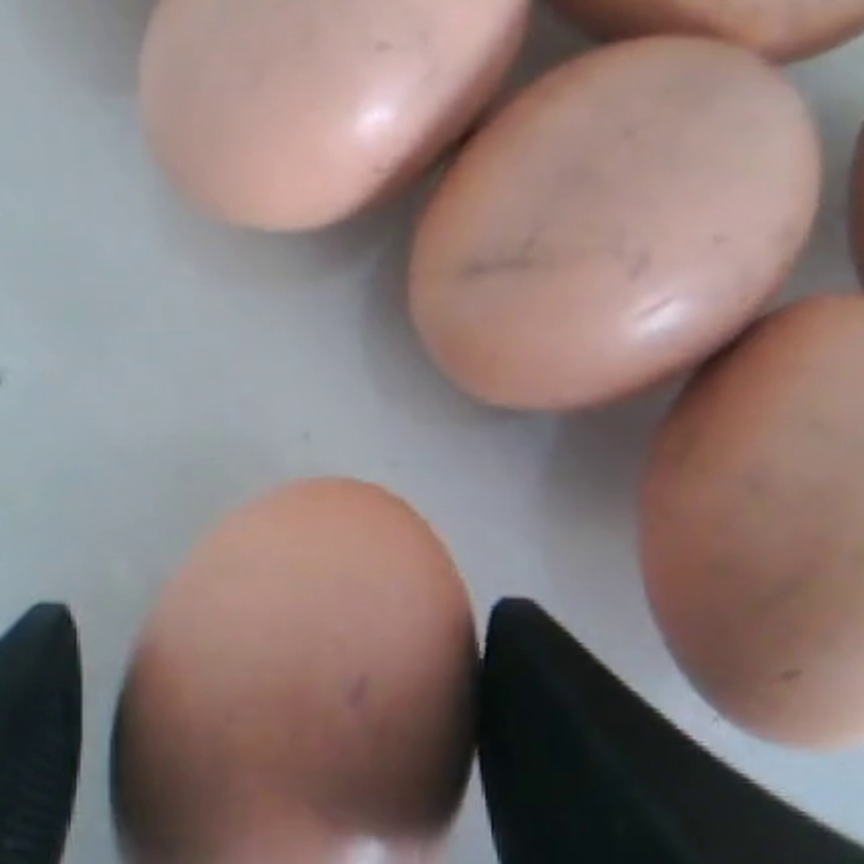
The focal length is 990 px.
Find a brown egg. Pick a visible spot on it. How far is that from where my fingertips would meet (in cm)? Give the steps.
Where the fingertips would meet: at (282, 672), depth ≈ 12.0 cm
Brown egg: at (297, 715), depth ≈ 9.6 cm
Forward = object depth - fingertip depth = 9.6 - 12.0 = -2.4 cm
Right of the fingertips ≈ 0.1 cm
Down from the fingertips ≈ -0.2 cm
Total distance = √(forward² + right² + down²) = √((-2.4)² + 0.1² + (-0.2)²) = 2.4 cm
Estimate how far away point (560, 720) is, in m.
0.09
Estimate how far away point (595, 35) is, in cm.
13.4
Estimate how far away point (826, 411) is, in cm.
10.6
